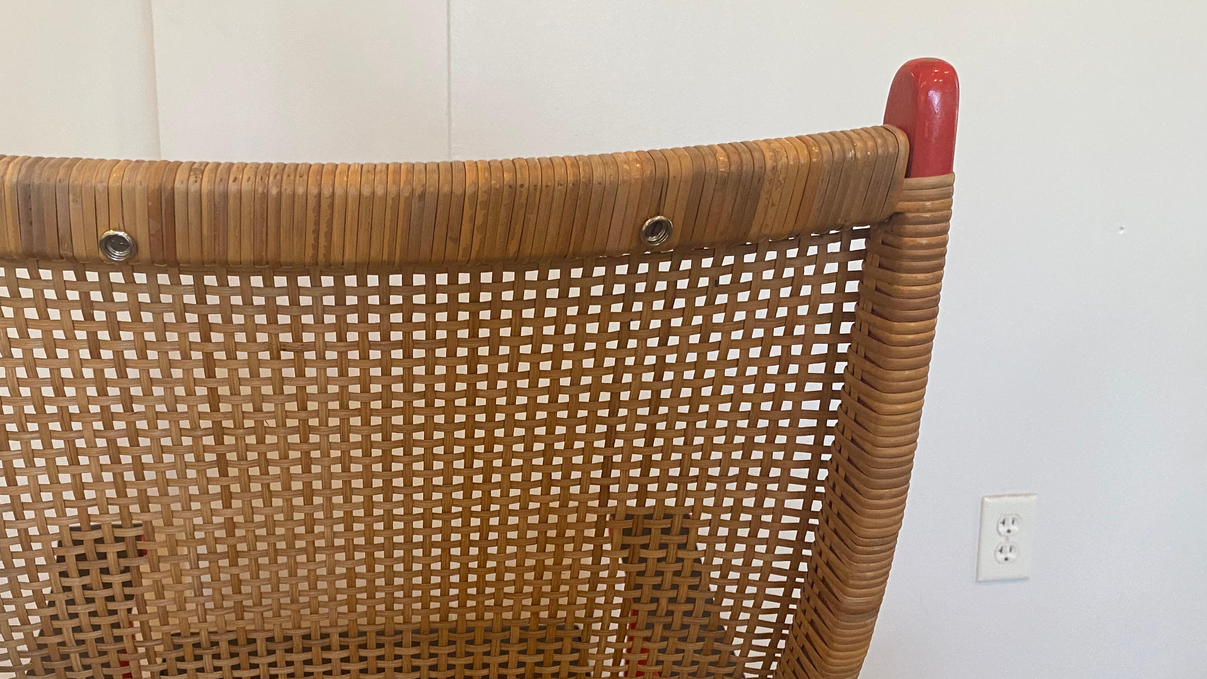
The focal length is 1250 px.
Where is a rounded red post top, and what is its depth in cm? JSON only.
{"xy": [925, 114], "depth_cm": 59.6}
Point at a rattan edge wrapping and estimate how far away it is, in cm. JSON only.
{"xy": [375, 203], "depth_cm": 58.1}
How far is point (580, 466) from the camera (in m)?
0.688
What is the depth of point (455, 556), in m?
0.707
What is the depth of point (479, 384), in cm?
66.5
